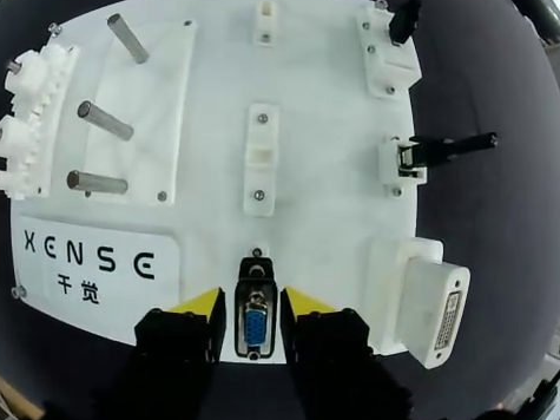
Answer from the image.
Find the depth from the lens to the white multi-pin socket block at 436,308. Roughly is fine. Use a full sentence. From the viewpoint of this photo, the white multi-pin socket block at 436,308 is 8 centimeters away.
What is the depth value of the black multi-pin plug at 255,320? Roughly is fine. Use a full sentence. From the lens, the black multi-pin plug at 255,320 is about 8 centimeters away.
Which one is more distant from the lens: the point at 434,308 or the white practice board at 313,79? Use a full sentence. Of the point at 434,308 and the white practice board at 313,79, the one sitting further away is the white practice board at 313,79.
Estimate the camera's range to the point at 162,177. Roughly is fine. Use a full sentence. The point at 162,177 has a depth from the camera of 12 centimeters.
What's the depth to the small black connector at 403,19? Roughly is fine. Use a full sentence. The small black connector at 403,19 appears at a camera distance of 9 centimeters.
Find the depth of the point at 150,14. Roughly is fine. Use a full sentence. The depth of the point at 150,14 is 12 centimeters.
